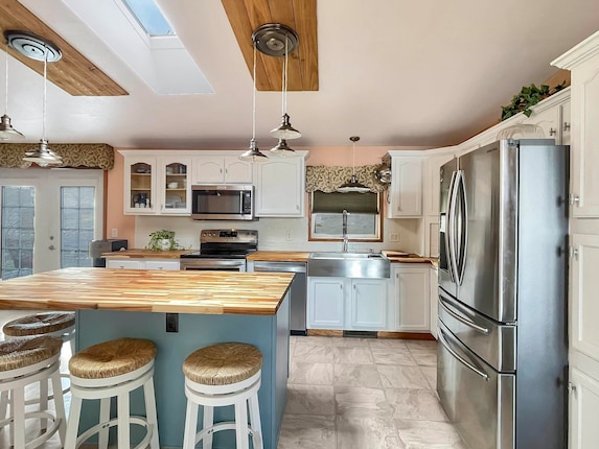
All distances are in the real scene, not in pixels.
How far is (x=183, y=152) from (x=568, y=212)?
3.82 m

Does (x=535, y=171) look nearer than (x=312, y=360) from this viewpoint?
Yes

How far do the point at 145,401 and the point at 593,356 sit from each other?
2148 millimetres

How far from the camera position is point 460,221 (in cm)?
173

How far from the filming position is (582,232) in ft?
4.13

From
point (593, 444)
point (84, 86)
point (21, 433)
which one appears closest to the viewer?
point (593, 444)

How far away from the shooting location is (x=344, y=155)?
402 centimetres

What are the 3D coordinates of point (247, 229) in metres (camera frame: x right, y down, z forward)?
(-0.71, 0.06, 4.10)

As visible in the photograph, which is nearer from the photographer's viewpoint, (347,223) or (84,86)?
(84,86)

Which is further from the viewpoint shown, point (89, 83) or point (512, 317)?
point (89, 83)

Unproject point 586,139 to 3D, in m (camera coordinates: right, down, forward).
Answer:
(1.24, -0.37, 1.22)

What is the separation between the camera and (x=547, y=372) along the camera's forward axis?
1396mm

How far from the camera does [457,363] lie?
1810 mm

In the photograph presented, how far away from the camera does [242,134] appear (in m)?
3.66

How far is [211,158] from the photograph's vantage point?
3.83 m

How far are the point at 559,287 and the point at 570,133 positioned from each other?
30.3 inches

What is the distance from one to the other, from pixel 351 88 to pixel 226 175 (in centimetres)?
208

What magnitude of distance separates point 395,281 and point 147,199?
3317 mm

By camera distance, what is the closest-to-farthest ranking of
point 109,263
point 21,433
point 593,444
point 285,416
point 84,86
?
point 593,444 < point 21,433 < point 285,416 < point 84,86 < point 109,263

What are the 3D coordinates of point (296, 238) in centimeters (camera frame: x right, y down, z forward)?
(-4, 19, 409)

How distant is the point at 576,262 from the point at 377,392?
169 centimetres

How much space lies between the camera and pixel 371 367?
2.74 metres

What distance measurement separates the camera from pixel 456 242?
1.77 meters
